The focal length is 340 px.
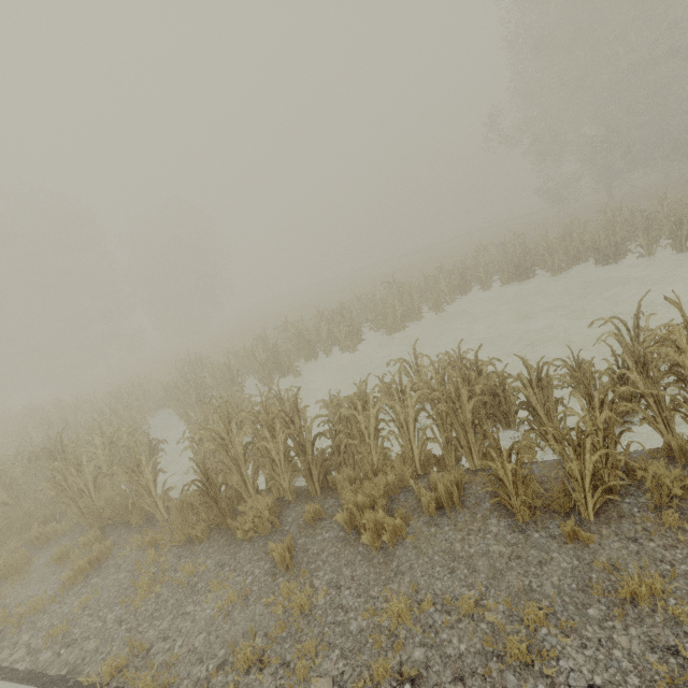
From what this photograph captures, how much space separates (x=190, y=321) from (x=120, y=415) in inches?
1240

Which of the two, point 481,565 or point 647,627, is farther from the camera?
point 481,565

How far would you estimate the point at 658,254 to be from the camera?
13.6 metres

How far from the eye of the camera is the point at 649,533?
3.46m

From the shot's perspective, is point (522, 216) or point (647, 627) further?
point (522, 216)

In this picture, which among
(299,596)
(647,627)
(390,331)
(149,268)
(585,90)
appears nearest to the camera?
(647,627)

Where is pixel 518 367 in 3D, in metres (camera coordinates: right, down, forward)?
(4.76, 0.63, 9.37)

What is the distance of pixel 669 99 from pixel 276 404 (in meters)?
34.7

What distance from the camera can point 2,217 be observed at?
28078 millimetres

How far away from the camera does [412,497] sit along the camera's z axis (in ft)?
16.5

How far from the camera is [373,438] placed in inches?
234

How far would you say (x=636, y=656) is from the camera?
8.70ft

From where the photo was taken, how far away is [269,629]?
3.87 metres

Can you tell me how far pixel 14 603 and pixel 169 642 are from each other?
372cm

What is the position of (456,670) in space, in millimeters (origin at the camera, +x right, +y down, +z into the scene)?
(961, 2790, 2941)

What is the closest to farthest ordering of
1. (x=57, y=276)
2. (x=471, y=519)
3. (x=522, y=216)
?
(x=471, y=519), (x=57, y=276), (x=522, y=216)

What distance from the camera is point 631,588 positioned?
2.96m

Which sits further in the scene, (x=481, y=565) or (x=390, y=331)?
(x=390, y=331)

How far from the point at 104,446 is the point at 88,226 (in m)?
31.8

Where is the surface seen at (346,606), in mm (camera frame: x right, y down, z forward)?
(30, 2910, 3809)

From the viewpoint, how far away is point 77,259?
3216 cm
